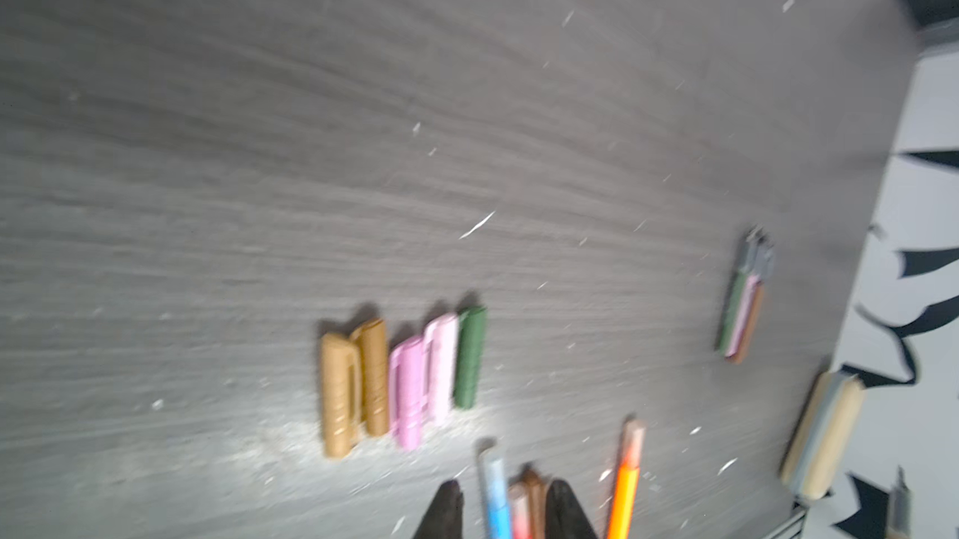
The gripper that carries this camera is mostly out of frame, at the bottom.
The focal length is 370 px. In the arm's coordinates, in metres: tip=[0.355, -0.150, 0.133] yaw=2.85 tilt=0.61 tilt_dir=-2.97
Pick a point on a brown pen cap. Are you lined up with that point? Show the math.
Brown pen cap: at (371, 335)
Spot straight below the gripper: (378, 359)
Offset right in the image ≈ -0.003 m
Offset up in the image ≈ 0.011 m
Image right, in the arm's axes = (cos(yaw), sin(yaw)) = (cos(2.85), sin(2.85)) = (-0.958, 0.287)
Image up, in the arm's axes = (-sin(yaw), cos(yaw)) = (-0.287, -0.958)
Move = offset right × image right + offset up × image up = -0.003 × (-0.958, 0.287) + 0.011 × (-0.287, -0.958) = (0.000, -0.011) m
Target = tip + move = (0.355, -0.150) + (0.000, -0.011) = (0.355, -0.161) m
Length of the move = √(0.000² + (-0.011)²) = 0.011 m
Lined up (within 0.02 m)? 0.011 < 0.02, so yes
